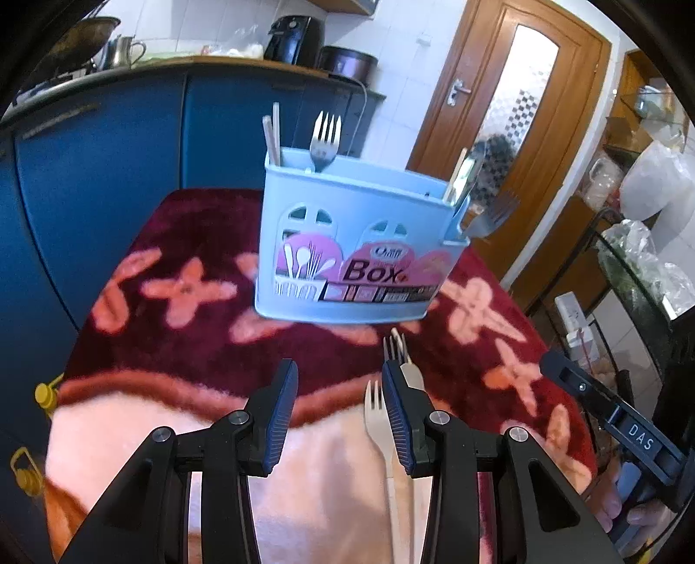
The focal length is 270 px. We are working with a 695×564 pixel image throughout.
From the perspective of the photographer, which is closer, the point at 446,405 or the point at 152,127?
the point at 446,405

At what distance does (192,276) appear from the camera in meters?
0.256

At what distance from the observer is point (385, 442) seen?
17.6 centimetres

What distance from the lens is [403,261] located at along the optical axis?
0.718ft

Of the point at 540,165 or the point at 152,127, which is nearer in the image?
the point at 152,127

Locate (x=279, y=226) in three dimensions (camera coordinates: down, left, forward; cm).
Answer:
(-5.1, 4.5, 18.6)

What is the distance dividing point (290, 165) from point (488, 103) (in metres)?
1.487

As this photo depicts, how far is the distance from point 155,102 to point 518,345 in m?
0.750

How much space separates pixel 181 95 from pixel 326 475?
670mm

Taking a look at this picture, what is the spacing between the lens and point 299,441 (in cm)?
16.5

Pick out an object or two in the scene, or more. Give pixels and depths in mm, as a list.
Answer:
- dark red flowered cloth (196, 347): 196 mm
- metal fork (325, 139): 203 mm
- beige fork (378, 427): 184 mm
- light blue utensil box (348, 243): 202 mm
- wooden door (521, 130): 1009 mm

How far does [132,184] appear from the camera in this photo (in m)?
0.392

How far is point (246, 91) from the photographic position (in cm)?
51.6

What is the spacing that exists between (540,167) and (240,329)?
1652 mm

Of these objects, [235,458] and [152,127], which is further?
[152,127]

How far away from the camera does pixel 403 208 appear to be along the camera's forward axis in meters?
0.187

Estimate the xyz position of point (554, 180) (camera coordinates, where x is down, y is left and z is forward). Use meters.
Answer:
(-0.660, -1.203, 1.054)

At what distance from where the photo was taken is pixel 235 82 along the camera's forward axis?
460 mm
